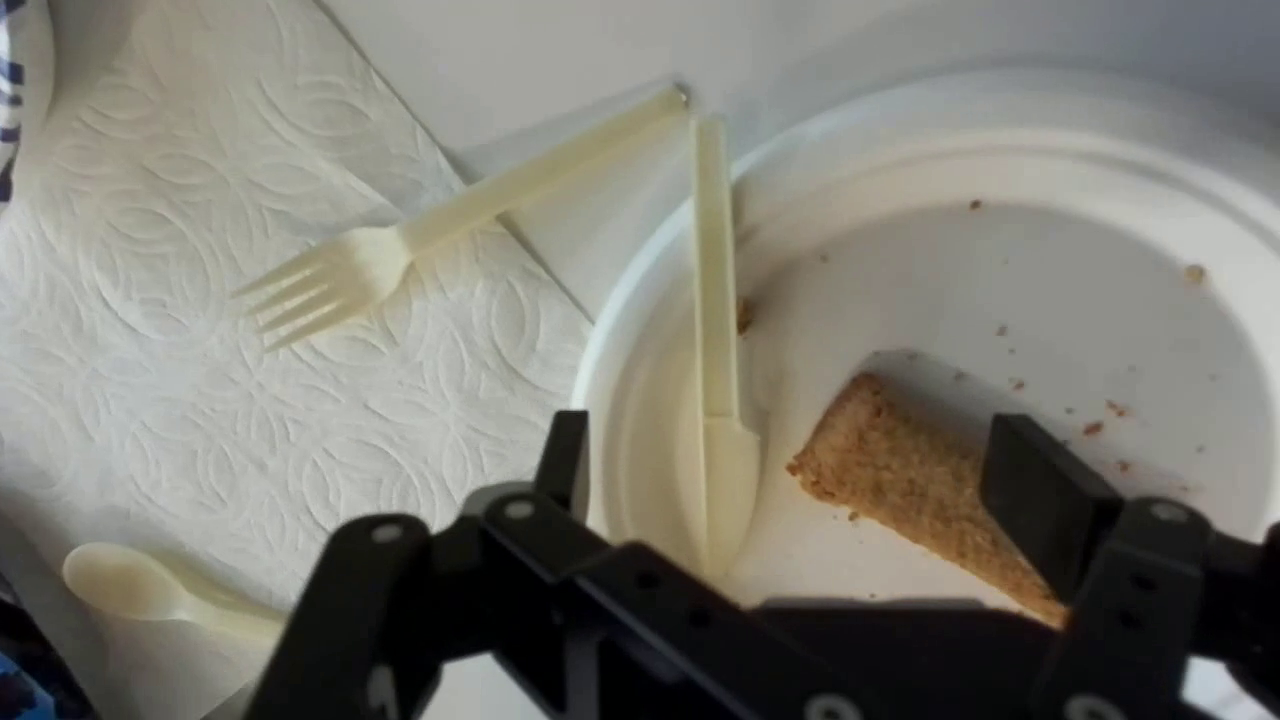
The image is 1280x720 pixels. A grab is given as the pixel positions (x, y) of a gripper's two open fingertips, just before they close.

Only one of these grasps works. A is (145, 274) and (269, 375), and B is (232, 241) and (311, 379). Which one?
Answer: B

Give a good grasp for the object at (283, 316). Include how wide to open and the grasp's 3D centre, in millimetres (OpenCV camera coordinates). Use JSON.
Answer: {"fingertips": [[212, 258], [342, 356]], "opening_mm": 53, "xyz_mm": [-121, -18, 241]}

